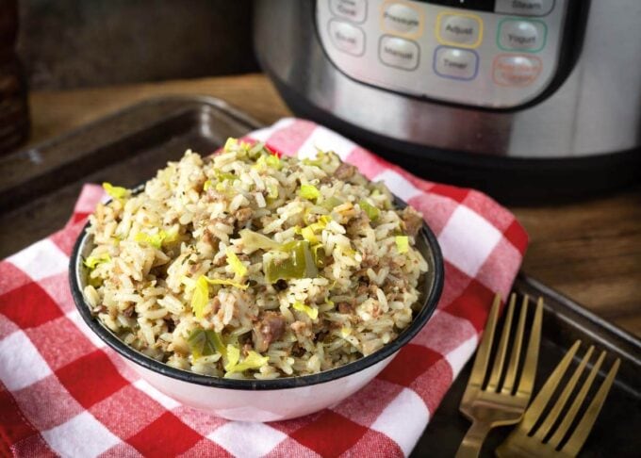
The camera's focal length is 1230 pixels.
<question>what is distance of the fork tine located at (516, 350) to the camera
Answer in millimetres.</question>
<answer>478 mm</answer>
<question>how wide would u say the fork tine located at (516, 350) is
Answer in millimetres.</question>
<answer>3 mm</answer>
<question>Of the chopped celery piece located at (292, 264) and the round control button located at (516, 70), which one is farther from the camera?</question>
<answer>the round control button</answer>
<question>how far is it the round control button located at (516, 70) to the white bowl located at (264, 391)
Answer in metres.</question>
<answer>0.19 m</answer>
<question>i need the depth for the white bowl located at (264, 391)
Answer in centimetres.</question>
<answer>41 cm</answer>
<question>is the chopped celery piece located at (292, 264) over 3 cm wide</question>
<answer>no</answer>
